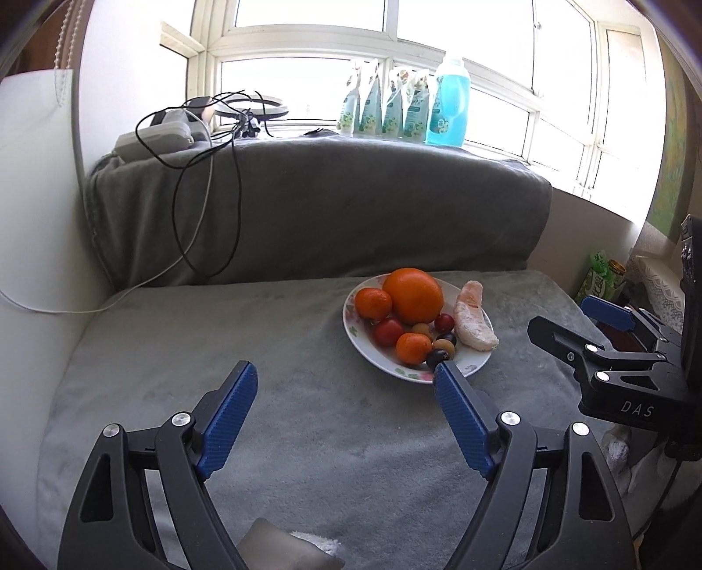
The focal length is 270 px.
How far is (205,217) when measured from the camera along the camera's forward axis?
0.322 m

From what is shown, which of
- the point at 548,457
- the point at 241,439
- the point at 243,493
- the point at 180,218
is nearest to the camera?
the point at 548,457

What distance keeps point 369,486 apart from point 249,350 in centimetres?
18.7

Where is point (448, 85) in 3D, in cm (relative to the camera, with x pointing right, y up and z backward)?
(27.6, 55.4, -53.0)

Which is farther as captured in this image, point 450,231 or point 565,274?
point 565,274

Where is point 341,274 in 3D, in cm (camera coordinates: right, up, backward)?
(-0.8, 2.8, -42.7)

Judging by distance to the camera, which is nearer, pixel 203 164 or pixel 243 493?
pixel 243 493

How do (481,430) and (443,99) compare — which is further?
(443,99)

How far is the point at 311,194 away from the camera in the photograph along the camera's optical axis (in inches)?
13.34

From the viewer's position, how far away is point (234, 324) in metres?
0.306

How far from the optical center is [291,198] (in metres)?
0.337

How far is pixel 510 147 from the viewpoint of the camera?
3.619 feet

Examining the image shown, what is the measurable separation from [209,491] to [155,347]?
0.612 ft

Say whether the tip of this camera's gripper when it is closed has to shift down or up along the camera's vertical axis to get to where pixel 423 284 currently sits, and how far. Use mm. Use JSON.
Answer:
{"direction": "up", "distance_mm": 43}

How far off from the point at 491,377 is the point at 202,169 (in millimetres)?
430

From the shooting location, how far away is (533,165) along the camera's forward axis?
1.150 meters

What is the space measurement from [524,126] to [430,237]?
4.350ft

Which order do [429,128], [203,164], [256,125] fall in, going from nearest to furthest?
[203,164]
[256,125]
[429,128]

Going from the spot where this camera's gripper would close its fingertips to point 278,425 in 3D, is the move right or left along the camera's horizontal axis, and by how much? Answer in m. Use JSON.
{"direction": "left", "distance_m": 0.060}

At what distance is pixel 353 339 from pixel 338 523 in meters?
0.173

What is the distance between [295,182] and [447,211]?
0.237 meters

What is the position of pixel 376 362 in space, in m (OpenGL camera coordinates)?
(0.028, -0.065, -0.241)

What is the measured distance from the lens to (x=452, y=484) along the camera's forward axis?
0.168 meters

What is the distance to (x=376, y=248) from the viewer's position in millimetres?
413

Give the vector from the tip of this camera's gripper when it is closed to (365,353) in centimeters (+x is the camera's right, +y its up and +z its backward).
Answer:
(1.9, -2.3, -12.1)

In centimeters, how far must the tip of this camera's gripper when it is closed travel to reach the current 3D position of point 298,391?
13.7

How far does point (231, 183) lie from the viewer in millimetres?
304
